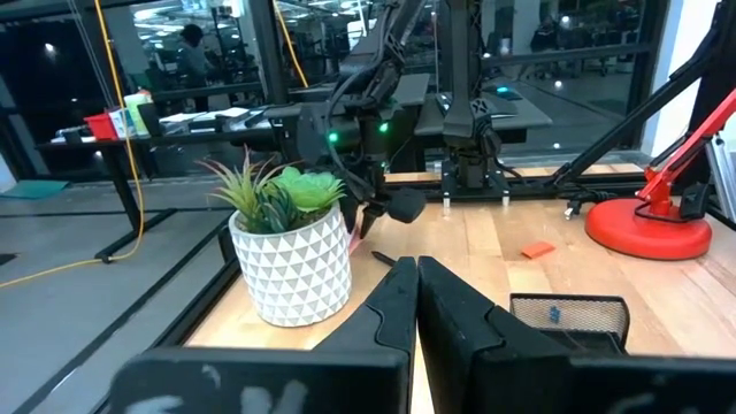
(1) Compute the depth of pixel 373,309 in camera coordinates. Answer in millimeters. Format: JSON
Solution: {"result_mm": 71}
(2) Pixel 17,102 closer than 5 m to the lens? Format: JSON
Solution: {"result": true}
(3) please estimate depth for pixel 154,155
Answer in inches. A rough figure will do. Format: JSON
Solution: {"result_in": 139}
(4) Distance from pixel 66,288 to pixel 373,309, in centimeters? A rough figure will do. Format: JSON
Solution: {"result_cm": 268}
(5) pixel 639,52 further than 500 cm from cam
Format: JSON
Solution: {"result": false}
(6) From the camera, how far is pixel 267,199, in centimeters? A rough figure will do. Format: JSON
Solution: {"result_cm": 40}
